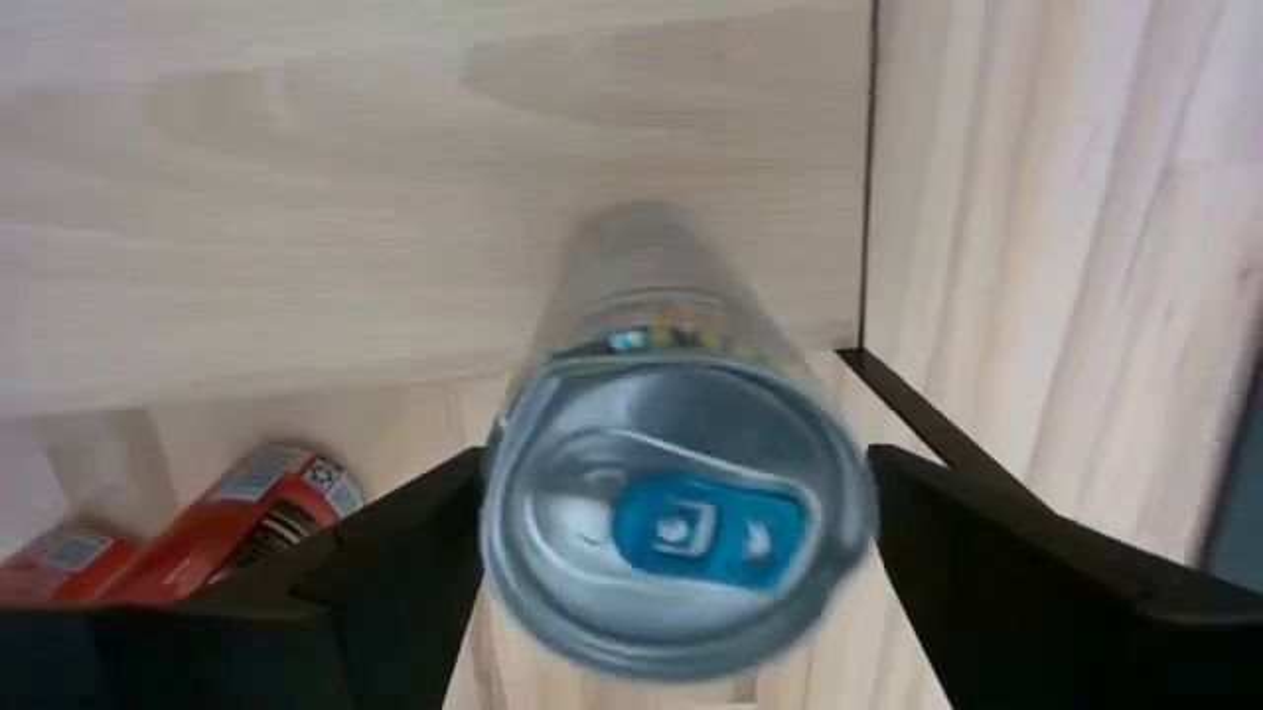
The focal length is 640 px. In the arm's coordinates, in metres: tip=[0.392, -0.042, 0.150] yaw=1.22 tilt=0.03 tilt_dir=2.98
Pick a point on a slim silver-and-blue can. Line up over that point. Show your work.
Slim silver-and-blue can: at (671, 523)
Going straight down, the gripper lands at: (689, 466)
Offset right in the image ≈ -0.004 m
Offset up in the image ≈ 0.002 m
Image right, in the arm's axes = (cos(yaw), sin(yaw)) = (cos(1.22), sin(1.22)) = (0.344, 0.939)
Image up, in the arm's axes = (-sin(yaw), cos(yaw)) = (-0.939, 0.344)
Move = offset right × image right + offset up × image up = -0.004 × (0.344, 0.939) + 0.002 × (-0.939, 0.344) = (-0.003, -0.003) m
Goal = tip + move = (0.392, -0.042) + (-0.003, -0.003) = (0.389, -0.045) m
Length of the move = √((-0.003)² + (-0.003)²) = 0.004 m
Lined up before the move (within 0.02 m)? 0.004 < 0.02, so yes
